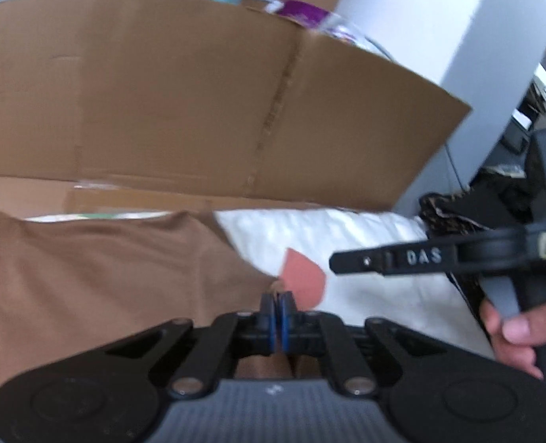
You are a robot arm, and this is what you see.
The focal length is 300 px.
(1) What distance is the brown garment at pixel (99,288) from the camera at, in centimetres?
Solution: 17.3 centimetres
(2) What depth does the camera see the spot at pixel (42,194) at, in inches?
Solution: 9.9 inches
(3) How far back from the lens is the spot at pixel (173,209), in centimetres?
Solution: 29.7 centimetres
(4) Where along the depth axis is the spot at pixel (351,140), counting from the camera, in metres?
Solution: 0.321 metres
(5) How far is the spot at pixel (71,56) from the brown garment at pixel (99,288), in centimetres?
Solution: 21.6 centimetres
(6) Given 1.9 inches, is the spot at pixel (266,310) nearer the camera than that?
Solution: no
